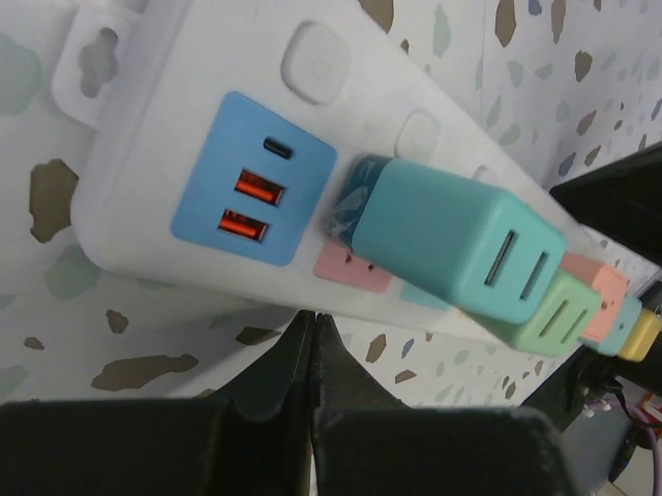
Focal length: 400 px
width of the teal plug at (x=458, y=237)? A rough figure will do. Tell me briefly.

About 25 mm.

Tell me which of the teal block at (x=610, y=346) and the teal plug at (x=458, y=237) sits nearer to the lens. Tell me briefly.

I'd say the teal plug.

What's the physical length of the teal plug at (x=458, y=237)? A rough figure will do. Tell me briefly.

Around 57 mm long.

